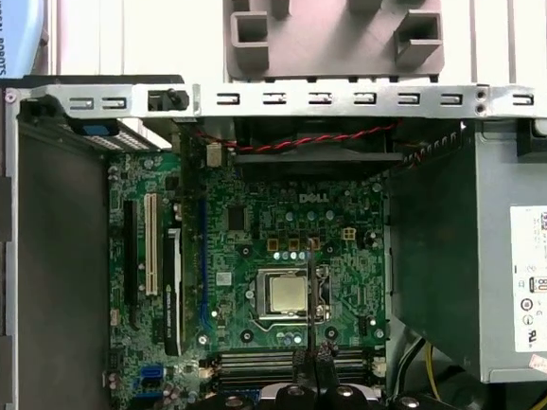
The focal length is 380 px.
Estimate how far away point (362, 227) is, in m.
0.339
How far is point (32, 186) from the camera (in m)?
0.212
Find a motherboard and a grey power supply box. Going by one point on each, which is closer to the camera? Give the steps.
Motherboard: pixel (216, 253), depth ≈ 33.2 cm
Grey power supply box: pixel (493, 272), depth ≈ 19.9 cm
Comparison: 19.9 < 33.2
Closer: grey power supply box
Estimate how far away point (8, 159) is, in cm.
17.7
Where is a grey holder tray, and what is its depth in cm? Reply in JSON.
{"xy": [285, 30], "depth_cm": 34.8}
